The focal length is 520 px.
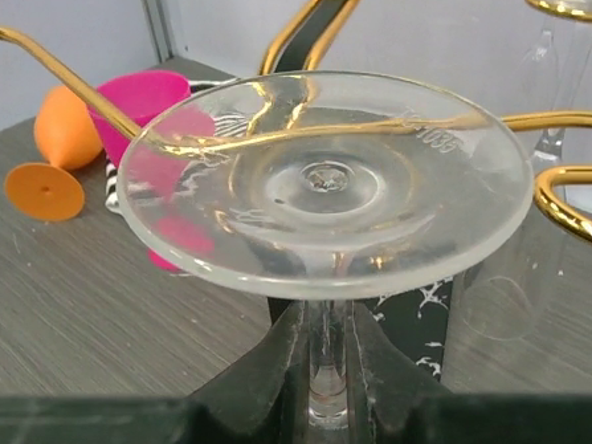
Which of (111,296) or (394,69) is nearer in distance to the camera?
(111,296)

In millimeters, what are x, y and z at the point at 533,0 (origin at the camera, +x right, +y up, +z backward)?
(98, 91, -211)

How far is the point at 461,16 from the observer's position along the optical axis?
552 mm

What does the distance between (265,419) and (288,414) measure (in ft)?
0.060

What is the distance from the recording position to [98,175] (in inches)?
25.36

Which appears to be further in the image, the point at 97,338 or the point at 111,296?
the point at 111,296

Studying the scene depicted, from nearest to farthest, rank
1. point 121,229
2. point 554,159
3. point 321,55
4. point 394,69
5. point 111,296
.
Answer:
point 321,55 < point 554,159 < point 111,296 < point 121,229 < point 394,69

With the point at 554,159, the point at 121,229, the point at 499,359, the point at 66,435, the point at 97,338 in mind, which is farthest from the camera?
the point at 121,229

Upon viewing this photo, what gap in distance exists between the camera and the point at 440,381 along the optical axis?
15.32 inches

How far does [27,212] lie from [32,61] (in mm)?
335

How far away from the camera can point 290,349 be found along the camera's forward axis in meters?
0.104

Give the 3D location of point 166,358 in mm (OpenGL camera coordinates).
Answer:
(-106, -112, -429)

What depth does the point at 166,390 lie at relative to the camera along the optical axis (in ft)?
1.331

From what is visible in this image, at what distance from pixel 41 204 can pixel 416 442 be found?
59.8cm

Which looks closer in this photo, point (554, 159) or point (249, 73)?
point (554, 159)

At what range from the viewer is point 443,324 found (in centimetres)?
40.9

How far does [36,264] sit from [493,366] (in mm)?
441

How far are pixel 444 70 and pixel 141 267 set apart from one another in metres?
0.398

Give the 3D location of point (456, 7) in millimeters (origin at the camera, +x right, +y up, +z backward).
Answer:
(171, 228, -552)

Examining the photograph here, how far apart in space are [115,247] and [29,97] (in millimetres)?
408

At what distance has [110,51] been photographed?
88.4 centimetres

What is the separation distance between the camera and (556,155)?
259 mm

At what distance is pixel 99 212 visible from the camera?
58.8cm
